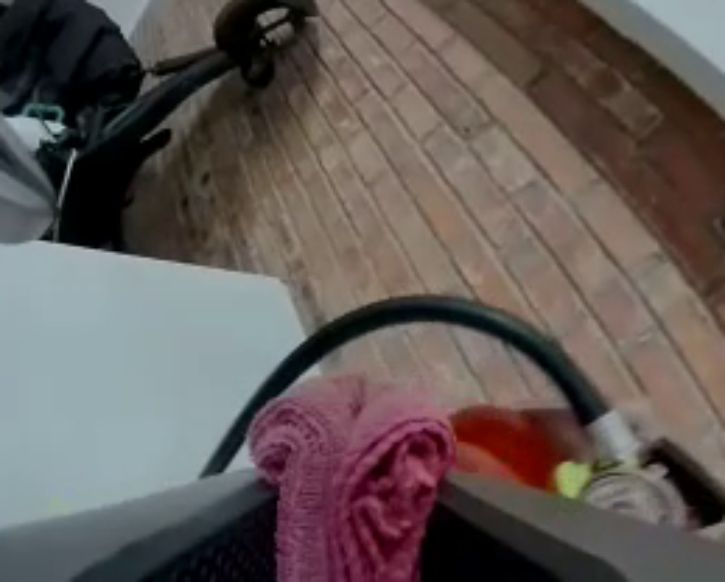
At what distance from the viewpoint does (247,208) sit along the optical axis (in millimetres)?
936

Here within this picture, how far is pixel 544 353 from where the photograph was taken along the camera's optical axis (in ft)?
0.536

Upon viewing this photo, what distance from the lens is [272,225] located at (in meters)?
0.870

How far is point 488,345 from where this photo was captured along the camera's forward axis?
22.20 inches

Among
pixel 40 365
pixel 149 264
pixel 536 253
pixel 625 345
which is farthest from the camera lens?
pixel 149 264

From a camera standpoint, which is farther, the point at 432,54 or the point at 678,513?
the point at 432,54

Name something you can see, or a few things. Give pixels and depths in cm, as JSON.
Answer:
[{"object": "smooth black hose", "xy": [410, 317], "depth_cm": 19.2}, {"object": "pink cloth", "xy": [345, 547], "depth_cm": 8.4}]

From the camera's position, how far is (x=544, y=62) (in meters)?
0.540

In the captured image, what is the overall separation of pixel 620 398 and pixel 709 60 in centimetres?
37.3

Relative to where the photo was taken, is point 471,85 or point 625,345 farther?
point 471,85

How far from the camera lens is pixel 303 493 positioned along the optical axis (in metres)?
0.088

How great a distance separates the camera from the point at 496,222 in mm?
572

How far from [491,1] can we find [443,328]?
543 mm

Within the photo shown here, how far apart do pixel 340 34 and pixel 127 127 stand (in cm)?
48.0

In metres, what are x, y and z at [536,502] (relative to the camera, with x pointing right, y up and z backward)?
(0.038, -0.046, -0.084)

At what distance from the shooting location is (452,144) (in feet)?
2.061

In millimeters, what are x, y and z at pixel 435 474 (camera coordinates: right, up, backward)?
(17, -42, -93)

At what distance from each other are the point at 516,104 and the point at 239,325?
54.6cm
